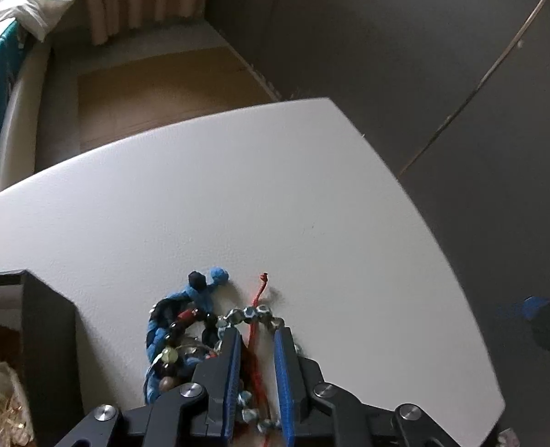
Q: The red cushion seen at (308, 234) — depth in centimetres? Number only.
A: not found
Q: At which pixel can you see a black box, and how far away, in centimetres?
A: (50, 335), 9.0 cm
